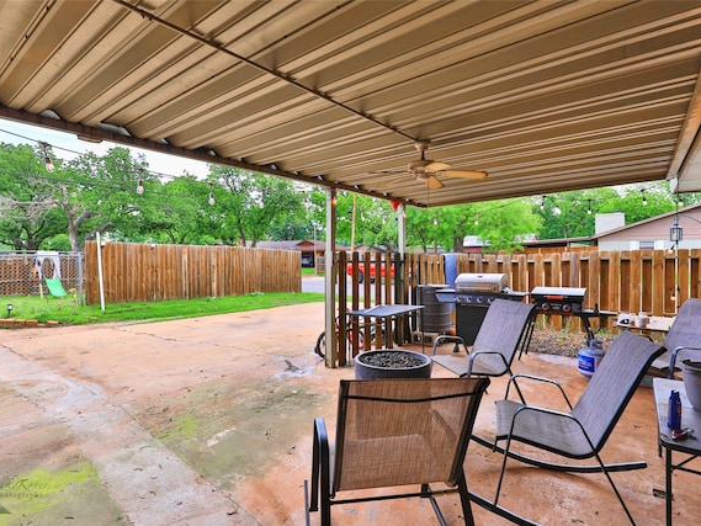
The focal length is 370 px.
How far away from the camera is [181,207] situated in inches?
688

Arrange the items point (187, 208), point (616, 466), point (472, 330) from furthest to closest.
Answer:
1. point (187, 208)
2. point (472, 330)
3. point (616, 466)

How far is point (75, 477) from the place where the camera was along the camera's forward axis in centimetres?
222

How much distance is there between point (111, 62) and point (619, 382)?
3347 millimetres

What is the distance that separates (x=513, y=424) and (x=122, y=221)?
18.1 meters

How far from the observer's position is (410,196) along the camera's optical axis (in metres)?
6.33

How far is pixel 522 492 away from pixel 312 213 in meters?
19.9

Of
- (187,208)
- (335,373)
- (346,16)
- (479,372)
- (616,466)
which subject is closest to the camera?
(346,16)

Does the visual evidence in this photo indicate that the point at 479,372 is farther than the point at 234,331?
No

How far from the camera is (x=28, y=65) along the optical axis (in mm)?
2165

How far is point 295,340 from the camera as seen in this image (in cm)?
605

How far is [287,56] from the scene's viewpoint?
215cm

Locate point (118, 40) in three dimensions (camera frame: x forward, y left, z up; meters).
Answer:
(1.99, 1.24, 1.20)

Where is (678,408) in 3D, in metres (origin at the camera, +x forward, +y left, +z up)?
(1.48, -1.27, -0.56)

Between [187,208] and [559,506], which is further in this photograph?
[187,208]

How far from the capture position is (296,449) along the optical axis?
2.57 m

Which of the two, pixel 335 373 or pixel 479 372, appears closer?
pixel 479 372

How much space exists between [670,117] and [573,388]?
253cm

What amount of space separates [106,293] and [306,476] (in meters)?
9.85

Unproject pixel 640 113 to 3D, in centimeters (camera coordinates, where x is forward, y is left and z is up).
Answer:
(298, -226, 117)

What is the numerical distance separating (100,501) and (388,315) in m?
2.95

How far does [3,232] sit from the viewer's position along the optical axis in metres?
15.7

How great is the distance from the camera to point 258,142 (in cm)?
362
